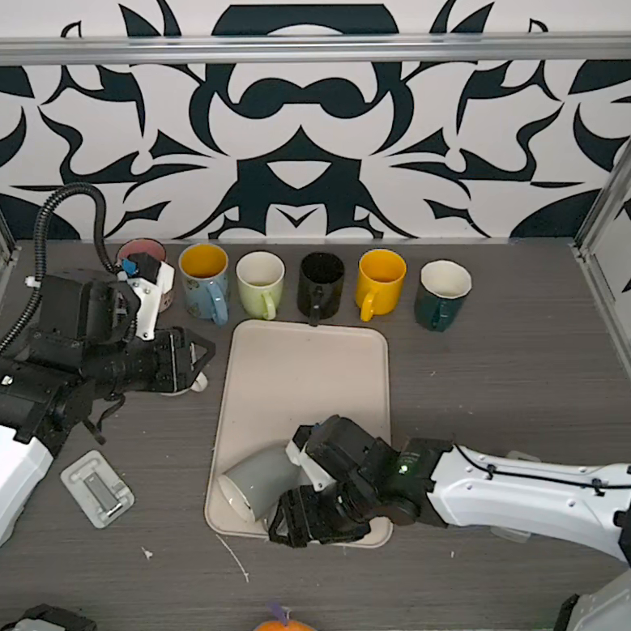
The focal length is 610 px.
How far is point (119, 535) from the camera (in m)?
0.879
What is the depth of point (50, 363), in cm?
54.4
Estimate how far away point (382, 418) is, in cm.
97.1
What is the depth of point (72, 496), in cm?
89.6
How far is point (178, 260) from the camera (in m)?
1.050
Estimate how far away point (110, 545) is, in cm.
86.4
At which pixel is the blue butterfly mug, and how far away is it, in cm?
(204, 274), 103.6 cm
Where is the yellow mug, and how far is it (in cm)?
(380, 278), 105.3 cm
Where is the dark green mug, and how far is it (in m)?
(443, 290), 1.055 m
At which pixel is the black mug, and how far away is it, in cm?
(320, 279), 108.8 cm
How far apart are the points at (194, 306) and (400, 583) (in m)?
0.548
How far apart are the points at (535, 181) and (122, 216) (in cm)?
80.9
